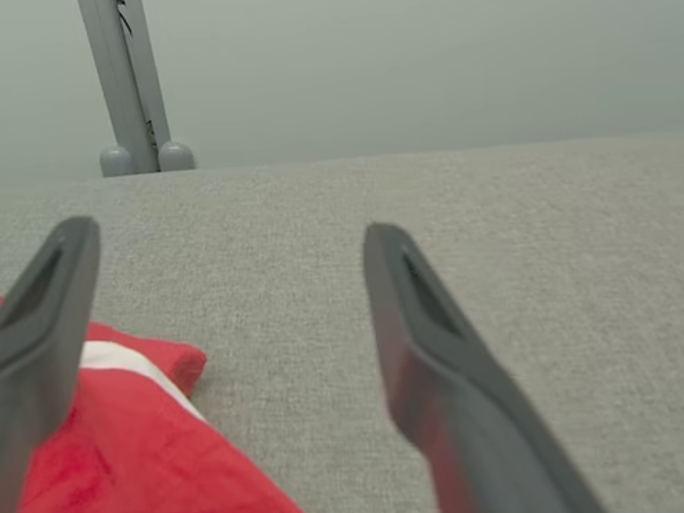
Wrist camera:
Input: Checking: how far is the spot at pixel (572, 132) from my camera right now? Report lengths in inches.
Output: 28.6 in.
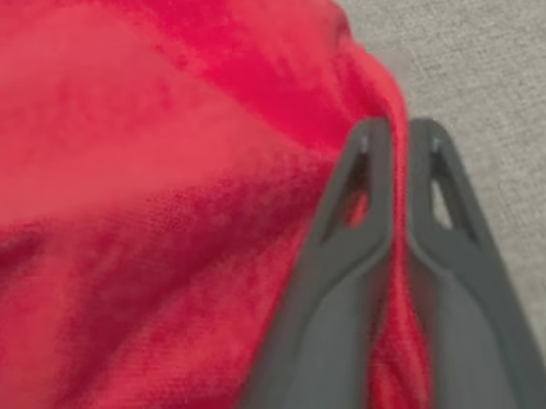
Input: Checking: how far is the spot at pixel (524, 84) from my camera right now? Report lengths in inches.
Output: 6.4 in.
